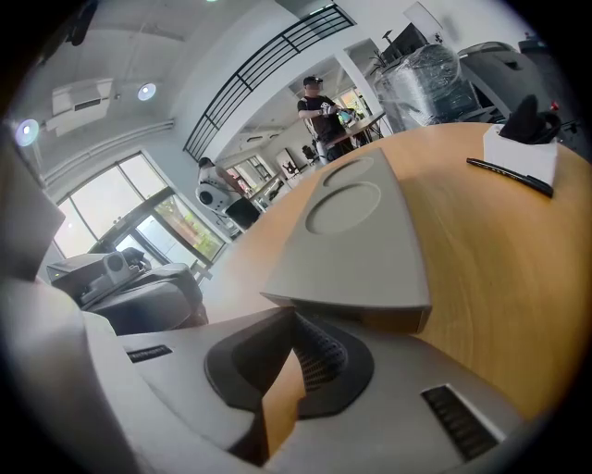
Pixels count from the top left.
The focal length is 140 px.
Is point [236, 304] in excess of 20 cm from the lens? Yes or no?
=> yes
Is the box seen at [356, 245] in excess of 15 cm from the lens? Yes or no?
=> no
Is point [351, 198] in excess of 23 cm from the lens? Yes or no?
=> no
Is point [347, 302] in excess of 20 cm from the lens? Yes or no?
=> no
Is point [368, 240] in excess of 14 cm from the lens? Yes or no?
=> no
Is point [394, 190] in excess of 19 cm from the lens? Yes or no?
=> no
